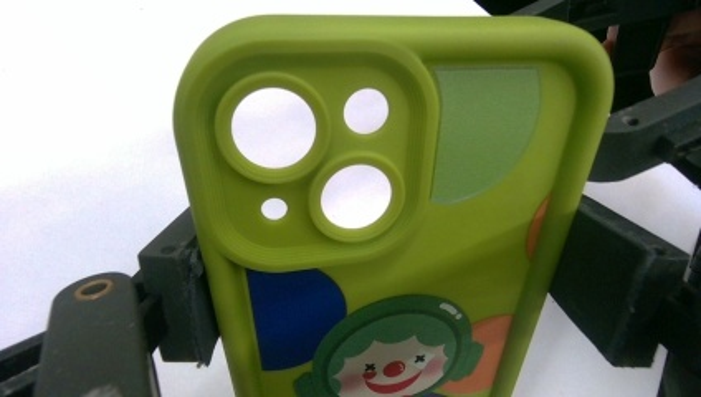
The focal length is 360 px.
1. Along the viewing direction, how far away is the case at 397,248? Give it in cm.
The distance from the camera to the case at 397,248 is 6.7cm.
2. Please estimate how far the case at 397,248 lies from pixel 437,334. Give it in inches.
Going straight from the case at 397,248 to pixel 437,334 covers 1.0in.
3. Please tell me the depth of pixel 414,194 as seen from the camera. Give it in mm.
From the viewpoint of this photo, pixel 414,194 is 61mm away.
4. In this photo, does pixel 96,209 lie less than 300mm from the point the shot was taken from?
Yes
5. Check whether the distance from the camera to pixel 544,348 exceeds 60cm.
No
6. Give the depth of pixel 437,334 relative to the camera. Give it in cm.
The range from the camera to pixel 437,334 is 7.9cm.
